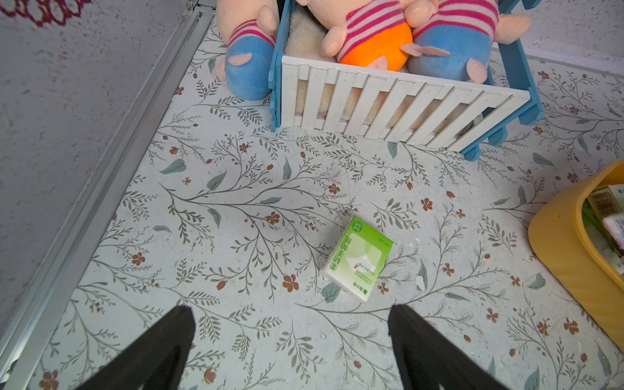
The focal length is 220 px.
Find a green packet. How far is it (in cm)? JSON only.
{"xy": [356, 260], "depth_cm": 23.5}
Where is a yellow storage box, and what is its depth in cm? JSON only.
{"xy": [555, 245], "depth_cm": 23.8}
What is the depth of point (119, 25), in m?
0.324
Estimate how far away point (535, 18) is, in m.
0.391
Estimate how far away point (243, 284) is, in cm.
24.8
